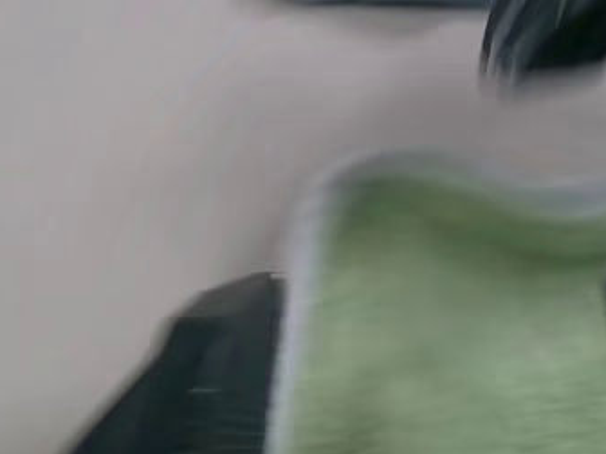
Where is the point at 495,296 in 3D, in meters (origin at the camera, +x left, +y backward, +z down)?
(-0.060, -0.219, 0.022)

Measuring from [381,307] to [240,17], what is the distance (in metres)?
0.24

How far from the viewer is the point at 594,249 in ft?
0.76

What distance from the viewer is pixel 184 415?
0.07 metres

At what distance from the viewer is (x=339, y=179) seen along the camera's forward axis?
0.26 m

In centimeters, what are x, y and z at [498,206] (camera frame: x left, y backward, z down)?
(-6.7, -23.8, -0.7)

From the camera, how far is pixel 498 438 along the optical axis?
0.593 ft

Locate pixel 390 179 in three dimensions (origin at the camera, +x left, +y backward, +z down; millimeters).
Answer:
(-31, -251, -17)

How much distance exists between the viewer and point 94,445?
70 mm

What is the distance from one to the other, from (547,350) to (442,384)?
0.112 ft

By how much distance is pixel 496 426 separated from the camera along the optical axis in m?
0.18

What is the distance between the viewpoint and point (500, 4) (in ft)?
0.52

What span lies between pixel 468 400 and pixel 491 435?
0.01 metres

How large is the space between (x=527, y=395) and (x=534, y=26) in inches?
3.99

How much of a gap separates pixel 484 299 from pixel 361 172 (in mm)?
67

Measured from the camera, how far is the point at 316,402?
194 millimetres

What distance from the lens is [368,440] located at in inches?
7.21
